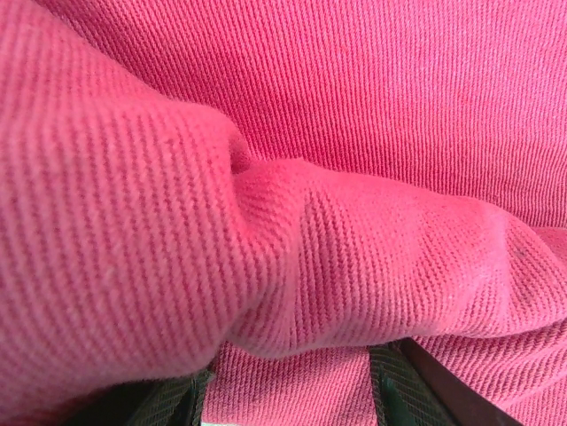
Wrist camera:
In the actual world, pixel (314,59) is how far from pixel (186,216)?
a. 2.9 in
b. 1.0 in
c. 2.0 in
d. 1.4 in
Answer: a
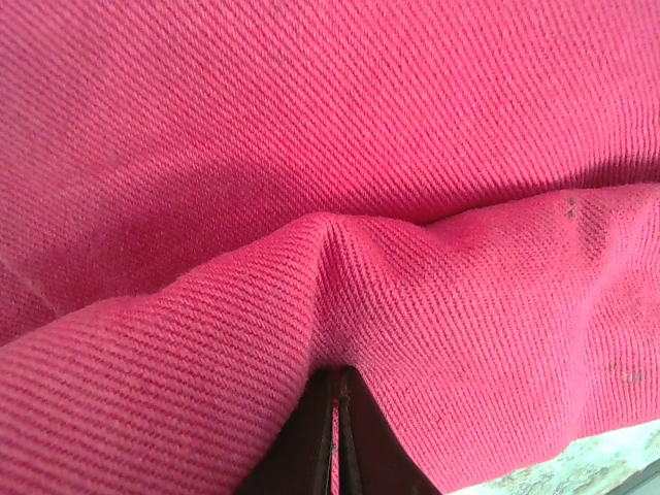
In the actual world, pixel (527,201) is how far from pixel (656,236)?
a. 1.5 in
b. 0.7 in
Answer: a
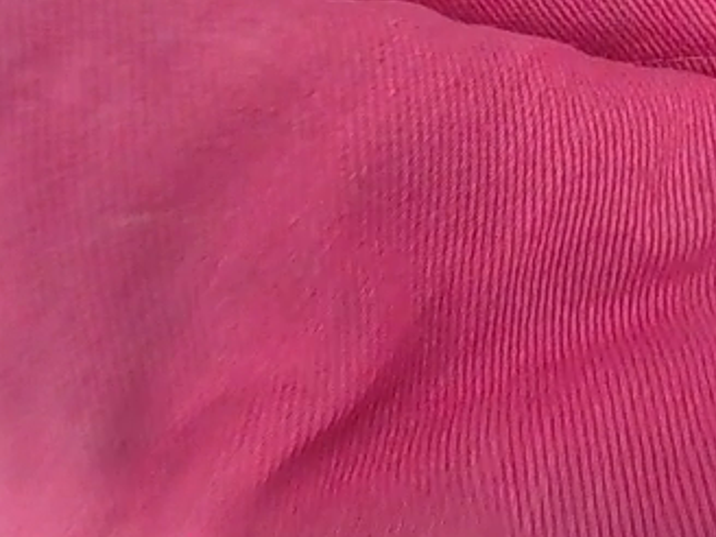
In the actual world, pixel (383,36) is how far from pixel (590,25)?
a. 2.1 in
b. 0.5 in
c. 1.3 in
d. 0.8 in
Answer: c
